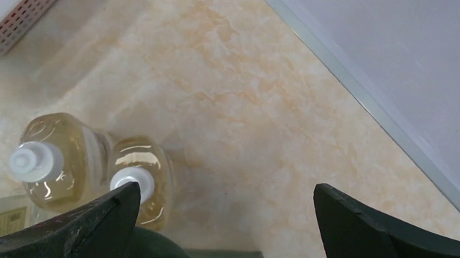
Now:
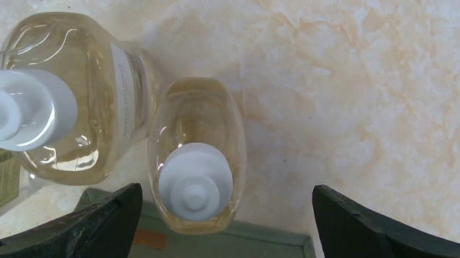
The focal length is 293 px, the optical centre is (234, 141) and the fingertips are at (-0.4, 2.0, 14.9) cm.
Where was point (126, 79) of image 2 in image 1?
[93, 146]
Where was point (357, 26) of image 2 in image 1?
[255, 90]
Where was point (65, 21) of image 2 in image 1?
[55, 117]
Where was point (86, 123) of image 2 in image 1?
[69, 168]
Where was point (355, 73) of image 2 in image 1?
[262, 121]
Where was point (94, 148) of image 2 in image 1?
[74, 183]
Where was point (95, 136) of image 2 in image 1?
[74, 174]
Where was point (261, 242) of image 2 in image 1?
out of view
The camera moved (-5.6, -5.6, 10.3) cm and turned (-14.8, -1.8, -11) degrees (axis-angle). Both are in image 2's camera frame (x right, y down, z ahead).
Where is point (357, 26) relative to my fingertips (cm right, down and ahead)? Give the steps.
Same point in image 1: (255, 90)
Lens distortion: small
With the camera's turn undone = (255, 90) rotated by (14.8, 1.8, 11) degrees = (284, 13)
Parallax in x = 284 - 357 = -73 px
Pixels from centre = 284 - 234 = 50 px
Depth = (focal length * move right - pixels from centre * move ahead) / parallax = (293 * (-5.6) - 50 * 10.3) / (-73) = (-1640.8 - 515) / (-73) = -2155.8 / (-73) = 29.5 cm
Right of the camera ~ 12.5 cm
Down from the camera ~ -11.8 cm
Offset = (right, down, depth) - fingertips = (12.5, -11.8, 29.5) - (-0.4, 2.0, 14.9) = (12.9, -13.8, 14.6) cm
Between the fingers? no
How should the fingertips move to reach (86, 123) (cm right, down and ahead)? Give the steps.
Same point in image 1: (69, 168)
Lens distortion: small
With the camera's turn undone = (69, 168) rotated by (14.8, 1.8, 11) degrees = (82, 61)
Parallax in y = 61 - 123 = -62 px
Pixels from centre = 61 - 141 = -80 px
Depth = (focal length * move down - pixels from centre * move ahead) / parallax = (293 * (-5.6) - (-80) * 10.3) / (-62) = (-1640.8 - (-824)) / (-62) = -816.8 / (-62) = 13.2 cm
Right of the camera = (x - centre x) * depth / focal length = (86 - 234) * 13.2 / 293 = -6.7 cm
Down from the camera = (y - centre y) * depth / focal length = (123 - 141) * 13.2 / 293 = -0.8 cm
Offset = (right, down, depth) - fingertips = (-6.7, -0.8, 13.2) - (-0.4, 2.0, 14.9) = (-6.3, -2.8, -1.7) cm
Between the fingers? no
